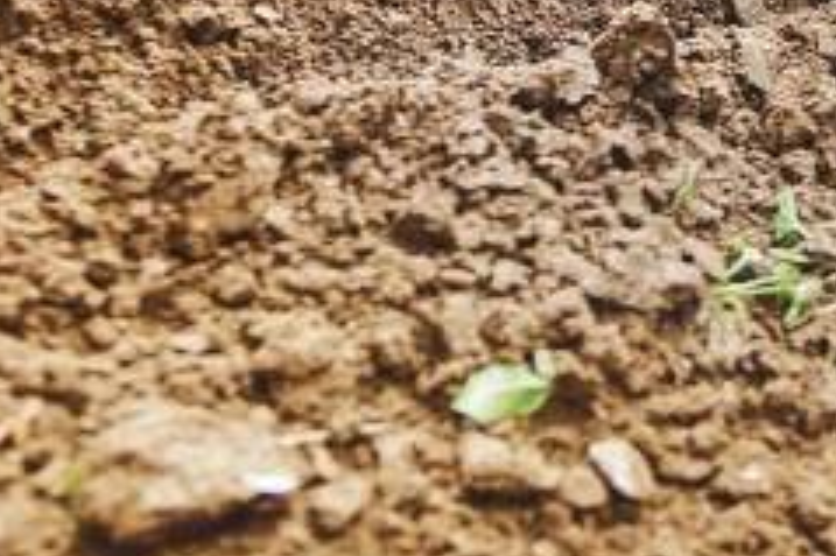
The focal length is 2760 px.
The camera's distance to the small stone at (180, 473) comes out to 41.4 inches.
